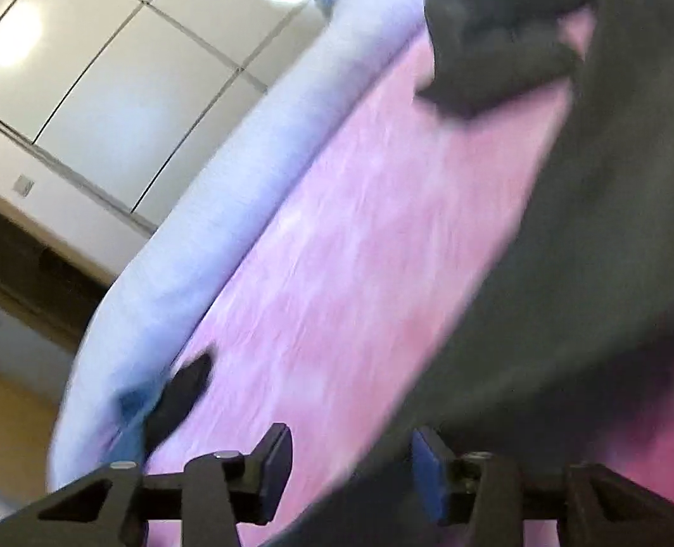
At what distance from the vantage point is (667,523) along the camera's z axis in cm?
5.5

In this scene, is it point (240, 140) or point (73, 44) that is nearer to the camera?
point (240, 140)

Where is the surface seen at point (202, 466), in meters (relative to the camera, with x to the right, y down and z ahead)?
(-0.030, 0.041, 0.093)

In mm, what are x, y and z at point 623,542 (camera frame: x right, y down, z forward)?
(45, 41, 54)

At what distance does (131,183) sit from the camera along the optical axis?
1594 mm

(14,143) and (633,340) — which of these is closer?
(633,340)

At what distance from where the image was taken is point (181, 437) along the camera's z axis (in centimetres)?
54.8

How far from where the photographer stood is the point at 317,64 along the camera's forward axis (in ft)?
2.739

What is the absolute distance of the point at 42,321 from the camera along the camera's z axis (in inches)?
78.27

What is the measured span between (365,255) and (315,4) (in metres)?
1.580

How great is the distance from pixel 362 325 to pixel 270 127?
548 mm

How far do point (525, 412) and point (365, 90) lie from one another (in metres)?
0.770

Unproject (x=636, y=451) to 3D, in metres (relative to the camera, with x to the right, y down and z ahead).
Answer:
(0.118, 0.067, 0.146)

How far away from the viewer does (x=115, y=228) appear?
5.173ft

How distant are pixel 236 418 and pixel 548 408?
35.9 centimetres

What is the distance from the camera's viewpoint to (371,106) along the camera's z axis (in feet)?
2.510

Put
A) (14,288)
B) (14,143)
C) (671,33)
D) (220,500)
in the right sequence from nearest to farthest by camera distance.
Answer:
(220,500) < (671,33) < (14,143) < (14,288)

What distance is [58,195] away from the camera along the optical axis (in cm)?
146.3

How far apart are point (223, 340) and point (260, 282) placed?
0.314 feet

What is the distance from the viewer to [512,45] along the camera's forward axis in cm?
42.4

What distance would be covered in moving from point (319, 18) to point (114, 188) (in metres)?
1.043

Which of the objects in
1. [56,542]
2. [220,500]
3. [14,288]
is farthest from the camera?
[14,288]

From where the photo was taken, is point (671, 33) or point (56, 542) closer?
point (56, 542)
